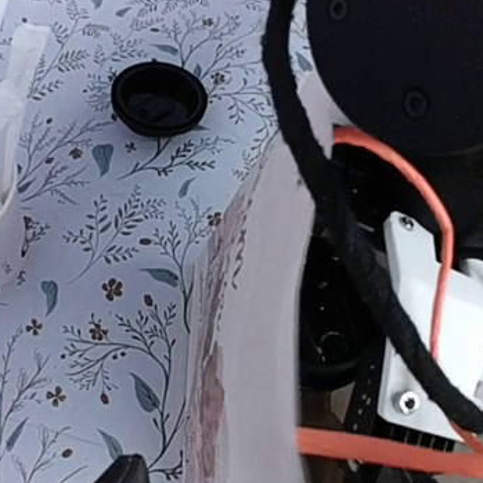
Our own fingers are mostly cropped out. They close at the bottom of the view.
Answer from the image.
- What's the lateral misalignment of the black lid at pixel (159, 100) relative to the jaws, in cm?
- Left by 10.1 cm.
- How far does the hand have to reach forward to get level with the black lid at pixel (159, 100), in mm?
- 379 mm.
